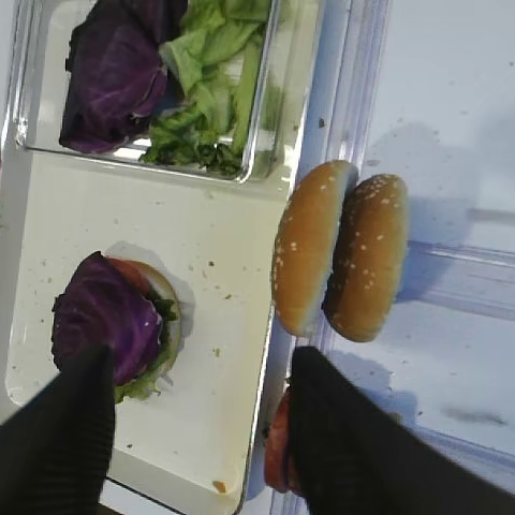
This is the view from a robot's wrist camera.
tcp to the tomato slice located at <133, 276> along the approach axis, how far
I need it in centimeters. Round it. around 24 centimeters
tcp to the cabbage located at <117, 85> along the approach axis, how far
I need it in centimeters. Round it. around 29 centimeters
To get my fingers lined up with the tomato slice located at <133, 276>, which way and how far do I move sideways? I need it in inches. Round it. left: 2 inches
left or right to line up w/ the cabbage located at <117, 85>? left
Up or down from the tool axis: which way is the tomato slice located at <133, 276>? down
